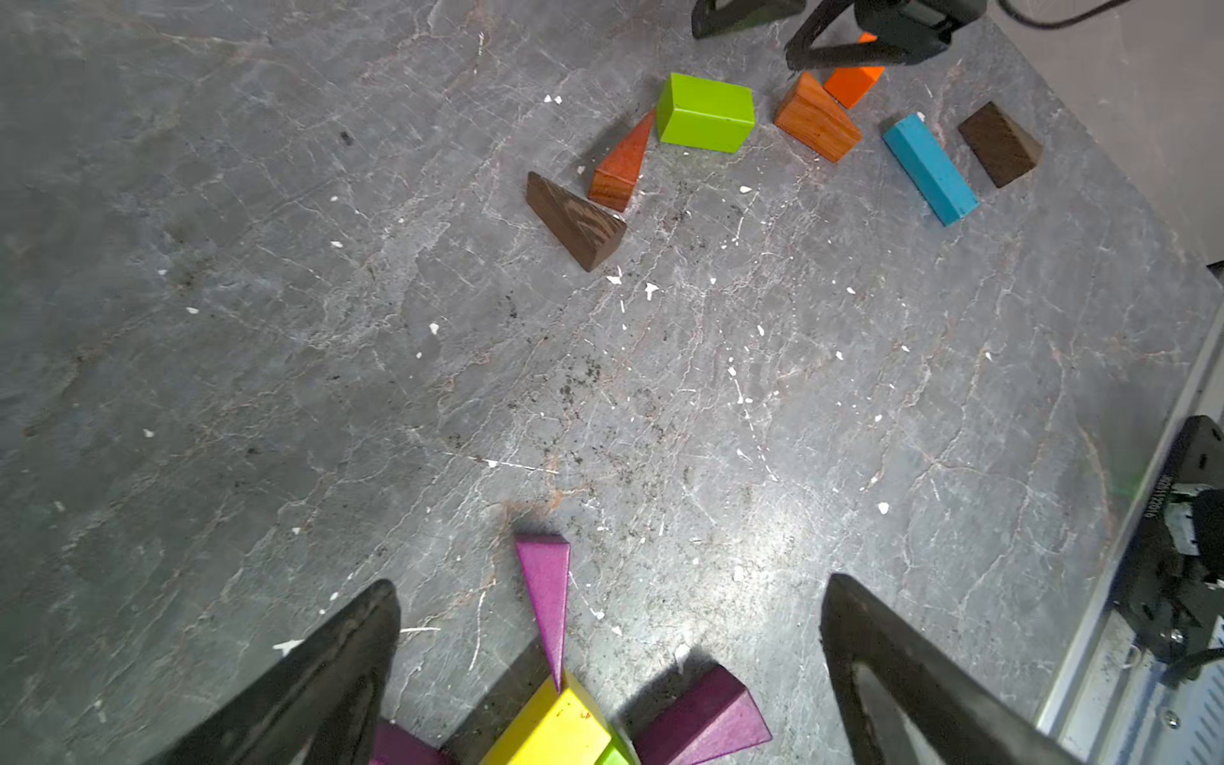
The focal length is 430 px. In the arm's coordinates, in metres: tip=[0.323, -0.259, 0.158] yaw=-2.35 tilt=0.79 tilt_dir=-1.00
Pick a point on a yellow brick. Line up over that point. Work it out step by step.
Yellow brick: pixel (558, 728)
Spot straight below the gripper: (560, 554)
Gap right in the picture: about 0.001 m
Gap up in the picture: about -0.065 m
Picture right, in the arm's axes = (cos(yaw), sin(yaw)) = (cos(-2.35), sin(-2.35)) = (-0.703, -0.711)
Picture up, in the arm's axes = (-sin(yaw), cos(yaw)) = (0.711, -0.703)
Move = gap right * picture right + gap up * picture up = 0.001 * (-0.703, -0.711) + (-0.065) * (0.711, -0.703) = (-0.047, 0.045) m
New position = tip + move = (0.323, -0.259) + (-0.047, 0.045) = (0.276, -0.214) m
Length of the move = sqrt((-0.047)^2 + 0.045^2) = 0.065 m
Lined up to begin with (within 0.02 m)? 0.065 >= 0.02, so no
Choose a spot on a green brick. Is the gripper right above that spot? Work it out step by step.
Green brick: pixel (707, 115)
Spot straight below the gripper: (560, 554)
Gap right in the picture: about 0.090 m
Gap up in the picture: about 0.252 m
Picture right, in the arm's axes = (cos(yaw), sin(yaw)) = (cos(-2.35), sin(-2.35)) = (-0.703, -0.711)
Picture up, in the arm's axes = (-sin(yaw), cos(yaw)) = (0.711, -0.703)
Move = gap right * picture right + gap up * picture up = 0.090 * (-0.703, -0.711) + 0.252 * (0.711, -0.703) = (0.116, -0.241) m
New position = tip + move = (0.323, -0.259) + (0.116, -0.241) = (0.439, -0.500) m
Length of the move = sqrt(0.116^2 + (-0.241)^2) = 0.267 m
Lined up (within 0.02 m)? 0.267 >= 0.02, so no
